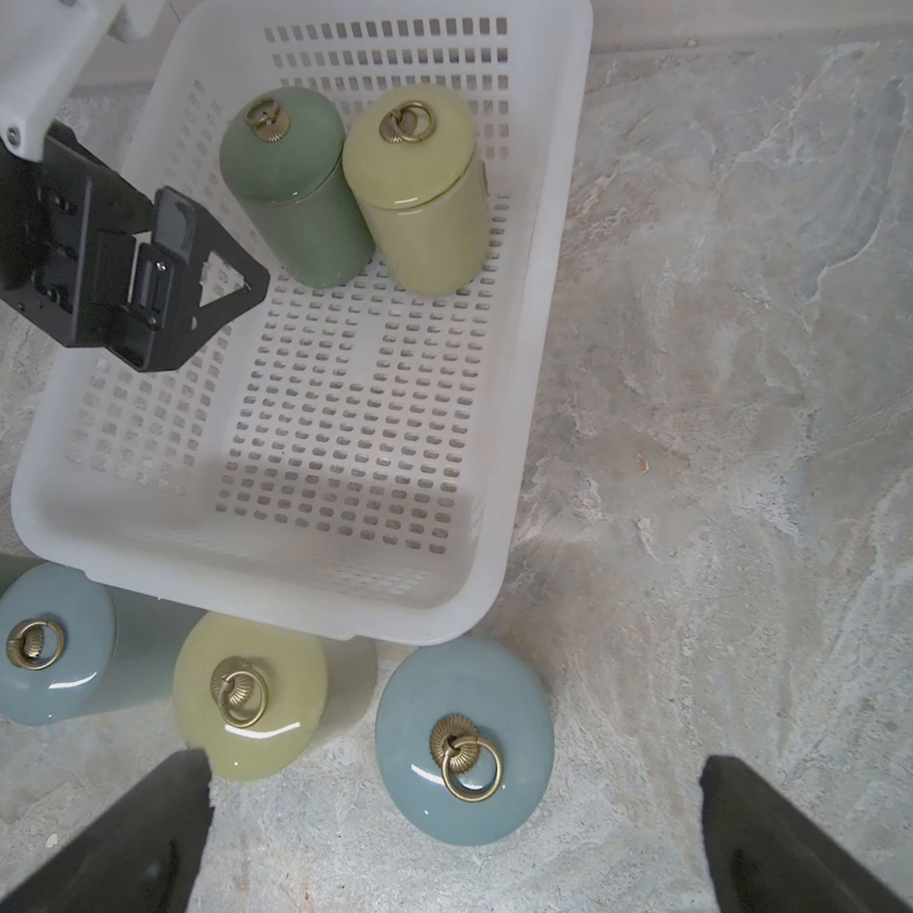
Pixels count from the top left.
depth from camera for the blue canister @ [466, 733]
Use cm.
I'd say 21.5cm.
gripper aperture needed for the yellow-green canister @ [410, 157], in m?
roughly 0.076m
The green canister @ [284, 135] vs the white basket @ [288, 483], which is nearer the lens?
The green canister is closer.
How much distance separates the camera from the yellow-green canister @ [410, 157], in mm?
Its depth is about 287mm.
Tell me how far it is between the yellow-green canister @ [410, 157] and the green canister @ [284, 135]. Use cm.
Around 8.3cm, point to point.
